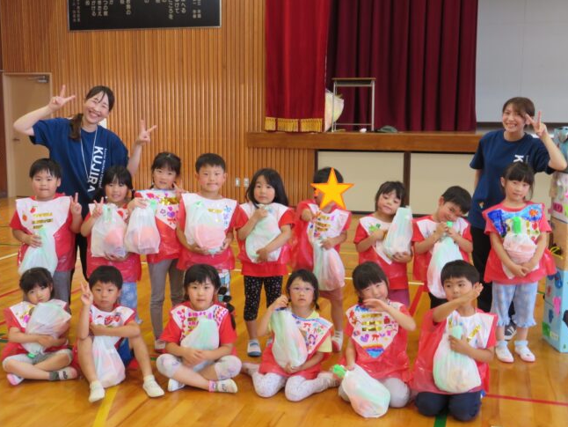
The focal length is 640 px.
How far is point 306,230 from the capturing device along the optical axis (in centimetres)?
362

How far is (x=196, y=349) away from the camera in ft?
10.2

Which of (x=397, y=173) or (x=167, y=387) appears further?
(x=397, y=173)

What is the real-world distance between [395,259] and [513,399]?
2.94 ft

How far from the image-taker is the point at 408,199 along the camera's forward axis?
827 cm

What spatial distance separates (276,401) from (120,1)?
24.7 ft

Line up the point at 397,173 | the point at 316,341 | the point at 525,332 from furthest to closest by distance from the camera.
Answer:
the point at 397,173
the point at 525,332
the point at 316,341

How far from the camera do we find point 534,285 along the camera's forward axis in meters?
3.58

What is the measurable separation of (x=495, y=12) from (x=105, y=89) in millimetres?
7029

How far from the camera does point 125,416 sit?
286cm

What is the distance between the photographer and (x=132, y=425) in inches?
109

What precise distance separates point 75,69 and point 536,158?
24.7 ft

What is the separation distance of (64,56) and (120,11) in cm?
113

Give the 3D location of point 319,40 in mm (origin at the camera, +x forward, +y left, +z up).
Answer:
(8318, -463, 2255)

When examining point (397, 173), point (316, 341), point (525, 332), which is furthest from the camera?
point (397, 173)

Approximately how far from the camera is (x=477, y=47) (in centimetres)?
909

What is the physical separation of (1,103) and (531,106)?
8.49m

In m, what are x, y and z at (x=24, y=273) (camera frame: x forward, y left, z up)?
(3.35, 1.38, -0.32)

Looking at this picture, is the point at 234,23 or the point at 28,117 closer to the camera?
the point at 28,117

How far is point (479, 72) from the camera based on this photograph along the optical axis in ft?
30.0

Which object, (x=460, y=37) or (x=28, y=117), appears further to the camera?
(x=460, y=37)

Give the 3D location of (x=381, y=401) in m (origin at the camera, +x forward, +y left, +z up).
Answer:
(2.90, -0.44, -0.84)

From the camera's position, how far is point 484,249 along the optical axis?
3.82m
